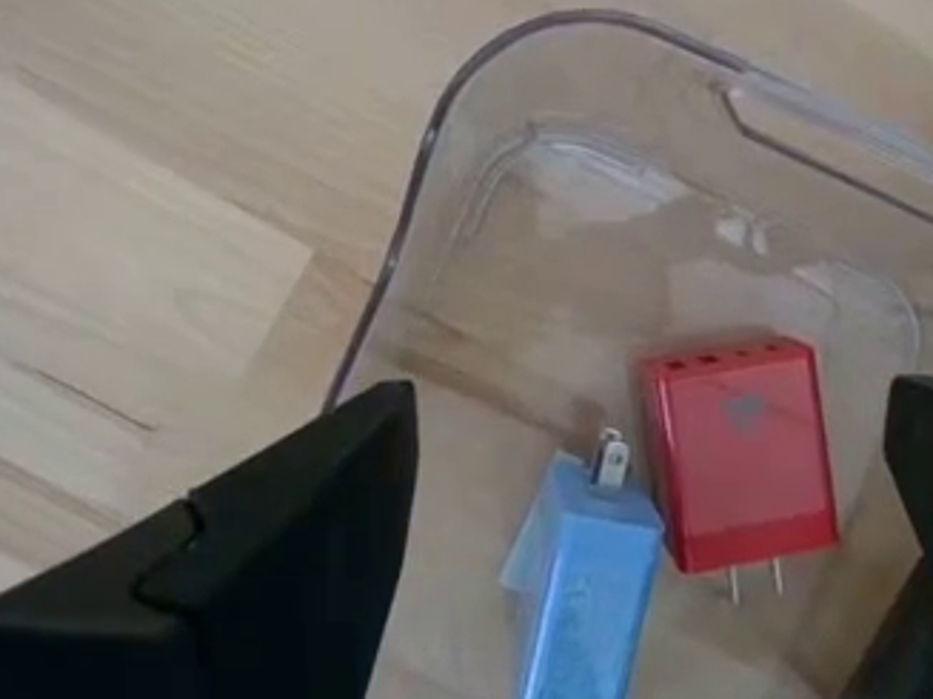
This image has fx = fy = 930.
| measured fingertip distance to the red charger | 6.0 in. |
